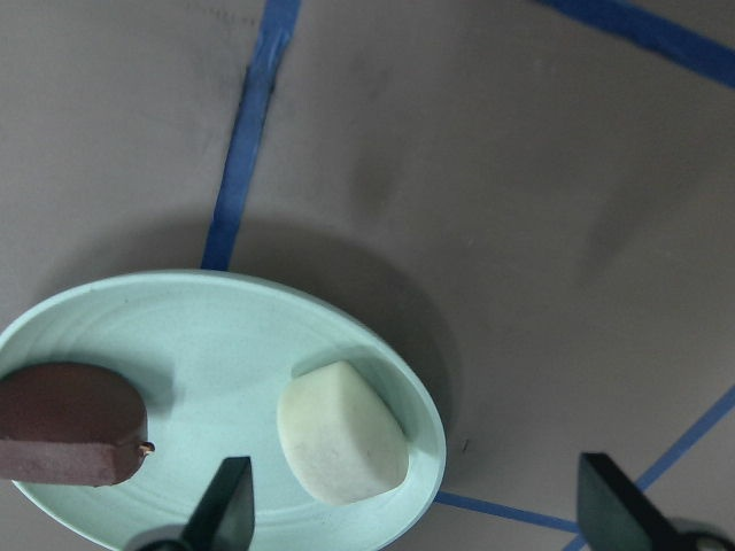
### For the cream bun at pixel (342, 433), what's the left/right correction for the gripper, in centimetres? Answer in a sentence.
The lateral offset of the cream bun at pixel (342, 433) from the gripper fingertips is 2.4 centimetres left.

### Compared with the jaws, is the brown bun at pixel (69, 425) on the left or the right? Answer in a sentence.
In the photo, the brown bun at pixel (69, 425) is found to the left of the gripper.

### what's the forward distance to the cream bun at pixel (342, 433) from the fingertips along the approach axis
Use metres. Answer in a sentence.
The along-axis distance from the fingertips to the cream bun at pixel (342, 433) works out to 0.051 metres.

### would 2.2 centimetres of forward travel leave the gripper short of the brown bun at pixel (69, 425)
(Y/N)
Y

